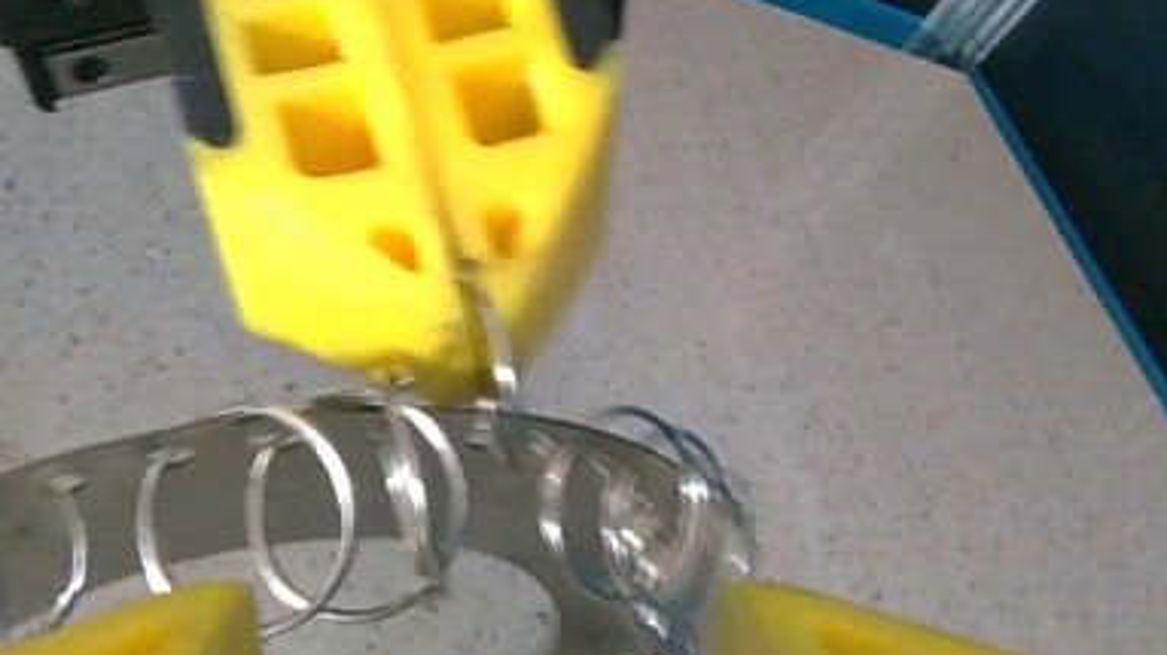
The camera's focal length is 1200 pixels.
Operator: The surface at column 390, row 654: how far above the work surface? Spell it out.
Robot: Zero centimetres.
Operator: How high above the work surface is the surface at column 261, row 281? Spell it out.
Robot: Twenty-three centimetres.
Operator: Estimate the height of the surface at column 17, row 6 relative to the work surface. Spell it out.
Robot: Twenty-one centimetres.
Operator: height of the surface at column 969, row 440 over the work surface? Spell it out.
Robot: Zero centimetres.
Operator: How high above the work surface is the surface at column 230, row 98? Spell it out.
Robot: Twenty-four centimetres.
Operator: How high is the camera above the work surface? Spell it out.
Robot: Thirty-three centimetres.
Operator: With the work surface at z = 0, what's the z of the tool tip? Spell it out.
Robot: Twenty-five centimetres.
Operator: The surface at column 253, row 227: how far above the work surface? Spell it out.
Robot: Twenty-three centimetres.
